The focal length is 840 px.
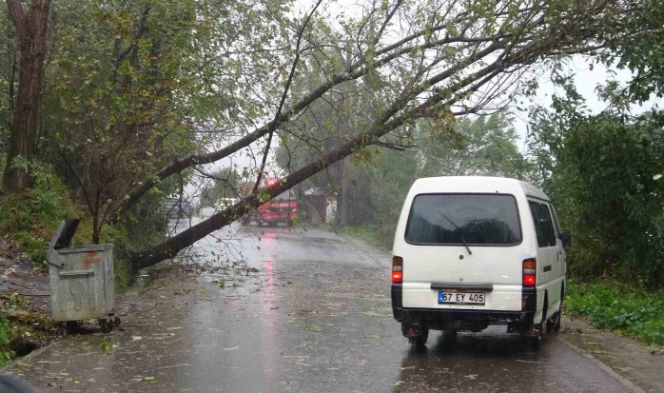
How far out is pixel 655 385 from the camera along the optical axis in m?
8.31

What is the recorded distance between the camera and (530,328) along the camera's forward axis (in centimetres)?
948

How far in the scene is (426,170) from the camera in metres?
45.1

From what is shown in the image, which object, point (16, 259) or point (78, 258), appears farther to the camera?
point (16, 259)

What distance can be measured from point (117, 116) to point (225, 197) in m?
4.46

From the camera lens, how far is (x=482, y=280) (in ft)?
30.6

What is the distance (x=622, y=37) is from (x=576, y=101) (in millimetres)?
1921

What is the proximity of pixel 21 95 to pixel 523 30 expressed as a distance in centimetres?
975

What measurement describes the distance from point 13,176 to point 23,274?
12.8 ft

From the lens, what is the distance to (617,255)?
54.0ft

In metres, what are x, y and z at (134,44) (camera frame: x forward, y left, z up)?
(16.47, 3.86, 2.98)

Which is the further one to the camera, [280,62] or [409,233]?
[280,62]

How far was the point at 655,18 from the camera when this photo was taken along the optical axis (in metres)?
14.3

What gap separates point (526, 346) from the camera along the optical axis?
34.8ft

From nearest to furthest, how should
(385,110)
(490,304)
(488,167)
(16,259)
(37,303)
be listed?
(490,304) < (37,303) < (16,259) < (385,110) < (488,167)

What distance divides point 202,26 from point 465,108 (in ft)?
18.0

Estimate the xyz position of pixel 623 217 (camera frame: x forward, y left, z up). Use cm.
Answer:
(1563, -539, -39)

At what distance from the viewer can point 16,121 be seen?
16.3 m

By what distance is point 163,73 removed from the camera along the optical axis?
16.0 meters

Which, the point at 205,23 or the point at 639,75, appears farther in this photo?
the point at 205,23

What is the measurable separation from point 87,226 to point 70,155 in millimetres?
2634

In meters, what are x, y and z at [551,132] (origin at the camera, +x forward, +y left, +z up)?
(16.95, -4.40, 1.28)

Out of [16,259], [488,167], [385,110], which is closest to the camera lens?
[16,259]
